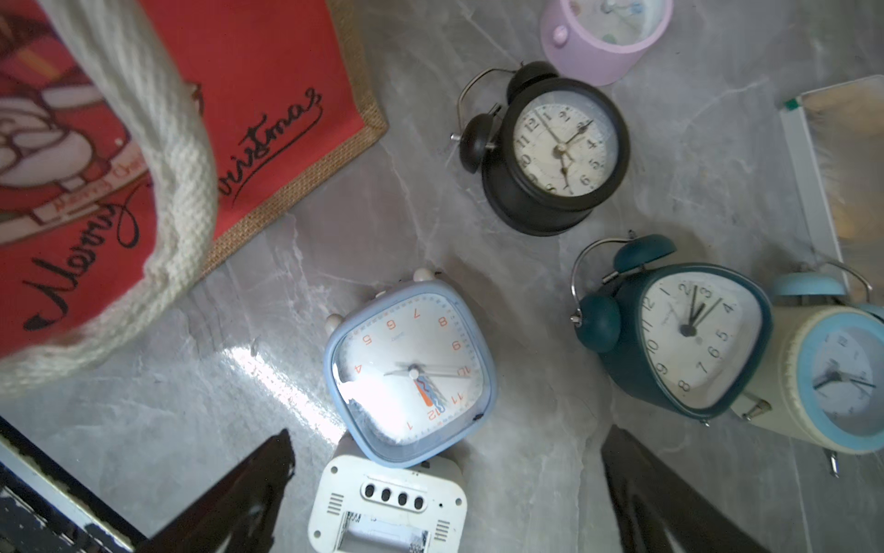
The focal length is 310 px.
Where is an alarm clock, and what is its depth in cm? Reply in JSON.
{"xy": [410, 363], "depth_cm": 18.7}
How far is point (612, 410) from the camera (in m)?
0.23
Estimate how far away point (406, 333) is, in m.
0.19
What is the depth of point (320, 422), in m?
0.21
